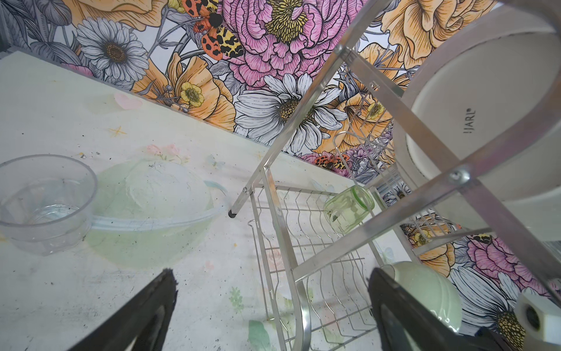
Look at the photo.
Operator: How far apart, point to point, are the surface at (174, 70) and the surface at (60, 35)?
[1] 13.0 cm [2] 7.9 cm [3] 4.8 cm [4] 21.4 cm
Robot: 4
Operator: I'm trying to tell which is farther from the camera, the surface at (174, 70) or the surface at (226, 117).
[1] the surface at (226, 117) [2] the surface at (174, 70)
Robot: 1
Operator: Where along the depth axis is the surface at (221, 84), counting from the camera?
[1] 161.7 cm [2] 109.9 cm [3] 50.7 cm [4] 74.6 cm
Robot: 3
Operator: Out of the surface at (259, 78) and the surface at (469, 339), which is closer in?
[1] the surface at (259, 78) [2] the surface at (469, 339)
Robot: 2
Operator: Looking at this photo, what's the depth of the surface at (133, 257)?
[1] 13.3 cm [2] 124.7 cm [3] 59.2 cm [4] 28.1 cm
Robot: 4
